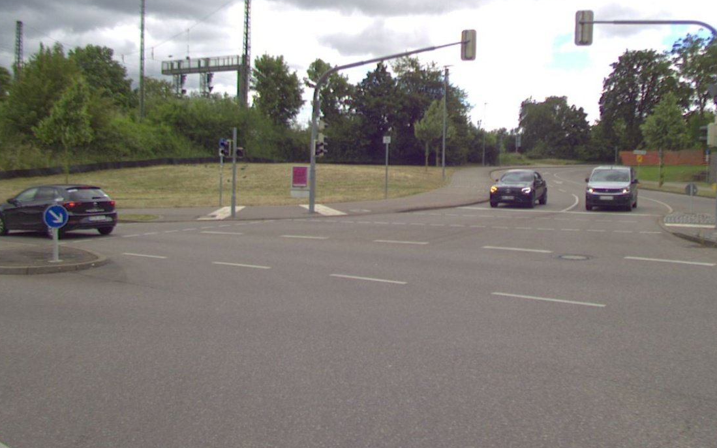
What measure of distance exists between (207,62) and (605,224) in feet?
202

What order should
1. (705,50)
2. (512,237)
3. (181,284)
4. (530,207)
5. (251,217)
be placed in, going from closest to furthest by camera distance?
1. (181,284)
2. (512,237)
3. (251,217)
4. (530,207)
5. (705,50)

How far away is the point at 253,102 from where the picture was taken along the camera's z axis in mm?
56499

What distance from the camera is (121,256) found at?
14.5 m

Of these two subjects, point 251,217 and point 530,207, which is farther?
point 530,207

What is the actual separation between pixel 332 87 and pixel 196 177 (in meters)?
28.5

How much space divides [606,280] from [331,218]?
1592 centimetres

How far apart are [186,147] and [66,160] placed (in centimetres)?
1256

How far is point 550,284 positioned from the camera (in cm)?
911

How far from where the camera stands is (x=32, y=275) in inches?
456

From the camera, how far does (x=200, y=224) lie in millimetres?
23601

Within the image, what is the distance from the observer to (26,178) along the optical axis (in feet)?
127

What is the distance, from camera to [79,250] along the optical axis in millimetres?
15944

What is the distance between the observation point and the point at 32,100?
132 feet

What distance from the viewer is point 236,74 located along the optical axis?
71014mm

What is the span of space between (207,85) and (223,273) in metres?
67.7

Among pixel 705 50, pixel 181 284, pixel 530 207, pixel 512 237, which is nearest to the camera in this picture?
pixel 181 284

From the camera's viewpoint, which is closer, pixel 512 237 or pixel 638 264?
pixel 638 264

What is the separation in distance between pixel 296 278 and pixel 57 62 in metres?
39.2

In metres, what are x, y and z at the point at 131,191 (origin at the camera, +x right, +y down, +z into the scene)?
(-12.18, -1.74, 35.66)

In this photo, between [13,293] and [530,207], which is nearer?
[13,293]

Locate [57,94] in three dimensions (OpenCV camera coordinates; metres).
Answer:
(-19.55, -8.26, 42.94)

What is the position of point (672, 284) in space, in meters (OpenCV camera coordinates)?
(4.34, 0.81, 8.86)
